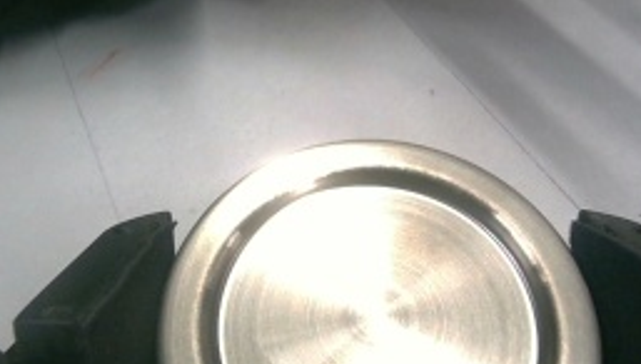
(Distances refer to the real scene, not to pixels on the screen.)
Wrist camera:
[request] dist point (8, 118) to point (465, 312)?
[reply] 4.9 inches
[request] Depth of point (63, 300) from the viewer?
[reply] 2.6 inches
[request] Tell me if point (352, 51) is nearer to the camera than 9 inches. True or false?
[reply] True
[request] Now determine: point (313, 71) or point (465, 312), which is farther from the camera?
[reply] Point (313, 71)
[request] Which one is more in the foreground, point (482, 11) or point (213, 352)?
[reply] Point (213, 352)
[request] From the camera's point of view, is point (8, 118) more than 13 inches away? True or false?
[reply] False
